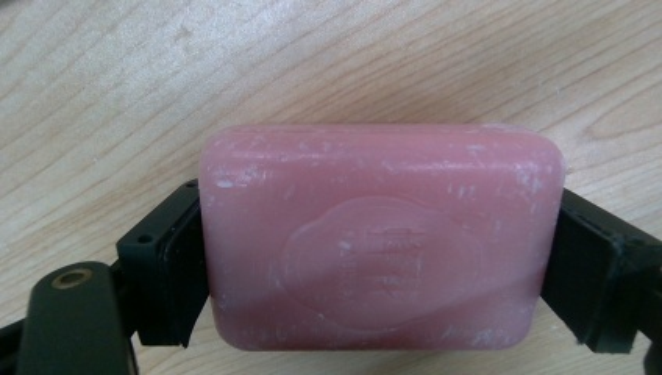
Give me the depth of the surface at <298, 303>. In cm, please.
I'd estimate 7.5 cm.
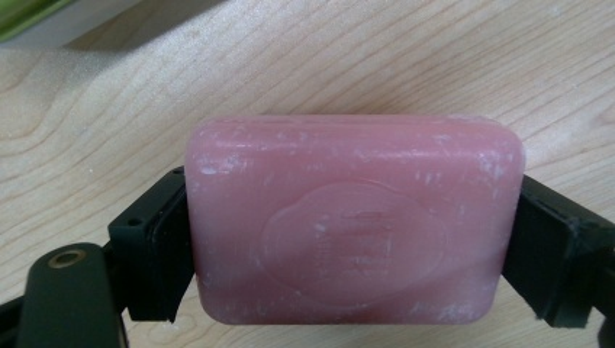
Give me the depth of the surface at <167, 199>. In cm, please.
I'd estimate 7.4 cm.
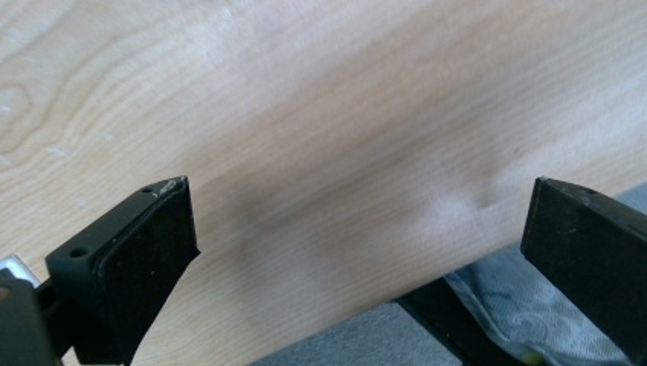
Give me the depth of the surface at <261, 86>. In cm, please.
I'd estimate 10.1 cm.
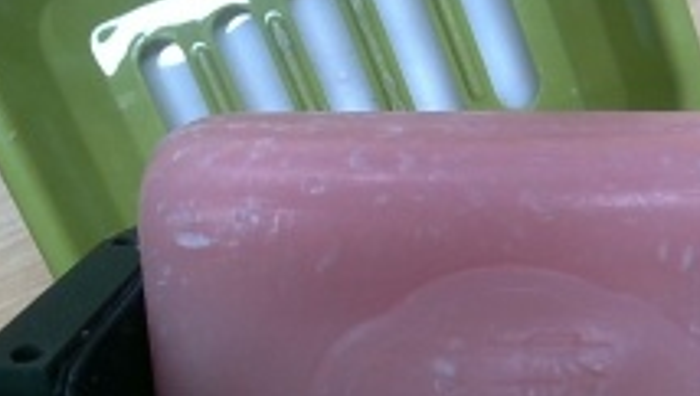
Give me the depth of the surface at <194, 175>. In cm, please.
I'd estimate 6.8 cm.
